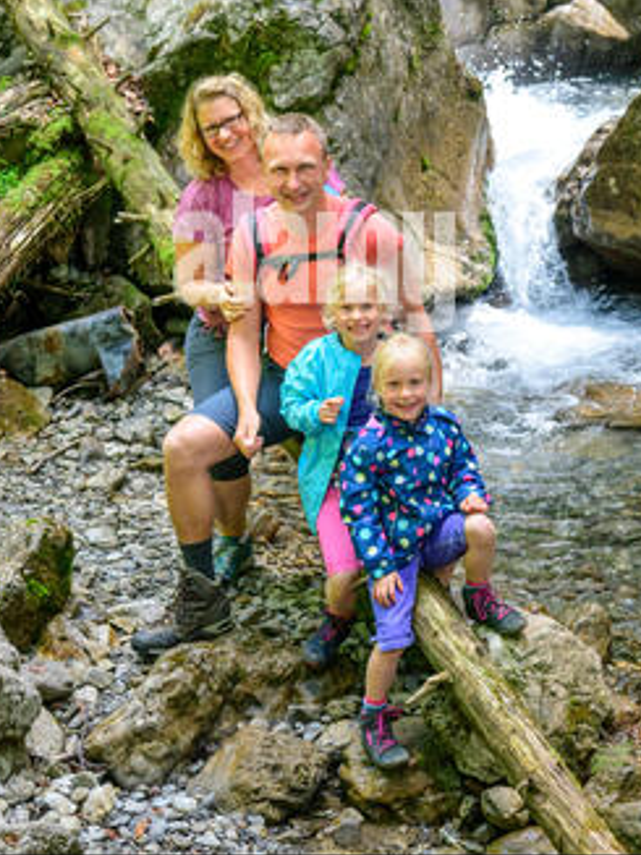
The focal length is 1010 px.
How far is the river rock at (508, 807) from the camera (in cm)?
305.1
